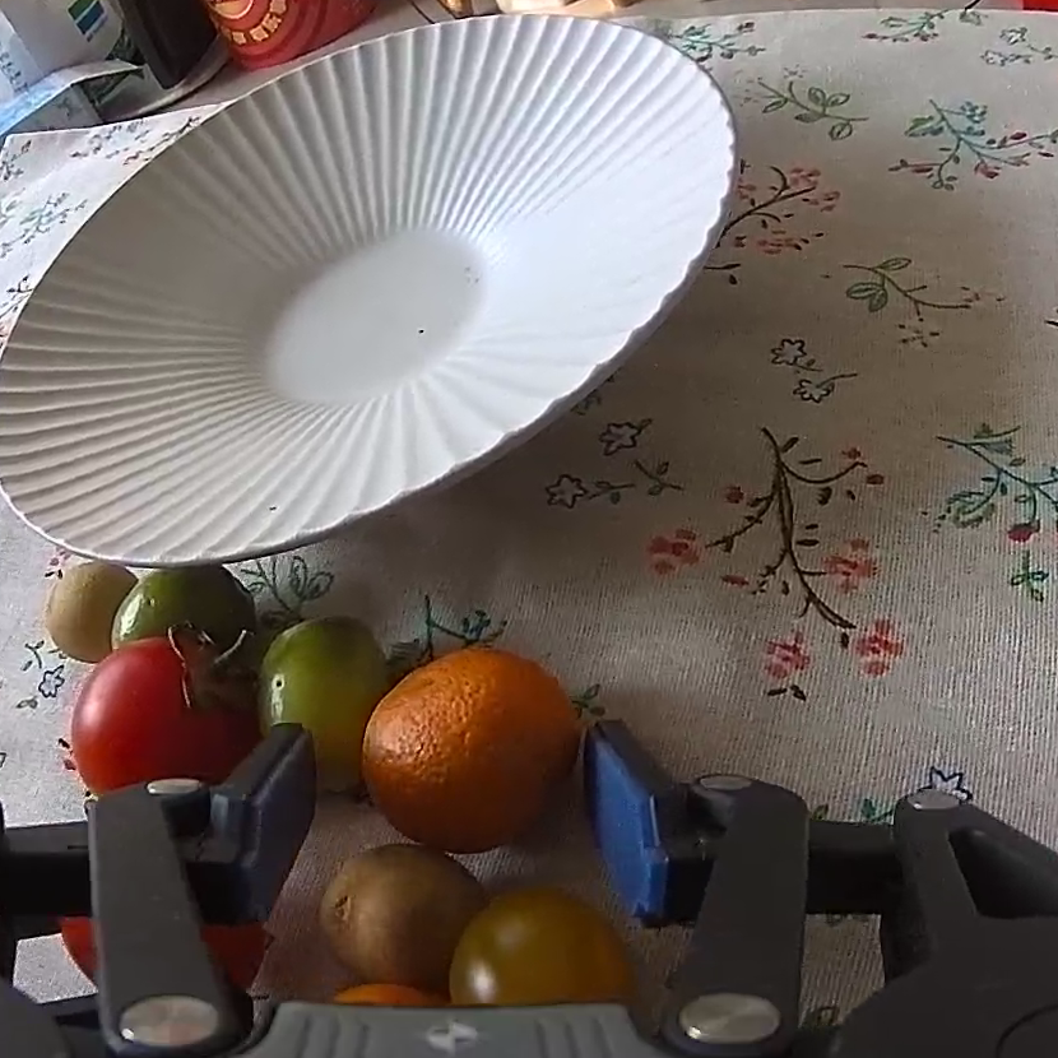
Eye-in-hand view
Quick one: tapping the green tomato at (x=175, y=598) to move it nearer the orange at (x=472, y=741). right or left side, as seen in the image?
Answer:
Left
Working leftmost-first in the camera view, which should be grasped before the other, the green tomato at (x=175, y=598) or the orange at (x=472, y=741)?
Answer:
The green tomato
